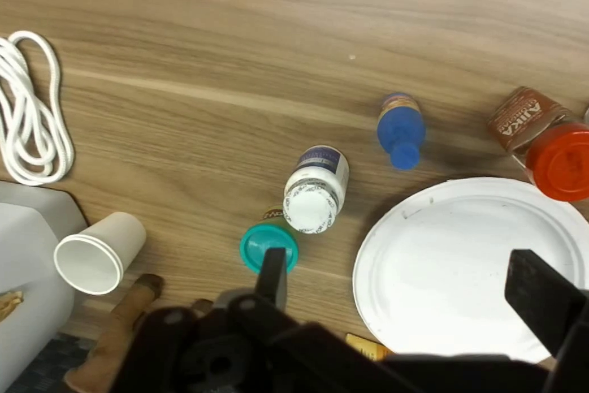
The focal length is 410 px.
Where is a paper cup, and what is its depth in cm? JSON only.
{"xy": [95, 253], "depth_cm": 38.2}
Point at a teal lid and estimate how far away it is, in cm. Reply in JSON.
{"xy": [266, 236], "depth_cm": 35.0}
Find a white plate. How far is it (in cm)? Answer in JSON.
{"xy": [432, 259], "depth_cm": 39.5}
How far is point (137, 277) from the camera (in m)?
0.457
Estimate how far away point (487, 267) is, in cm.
39.0
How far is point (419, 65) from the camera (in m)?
0.323
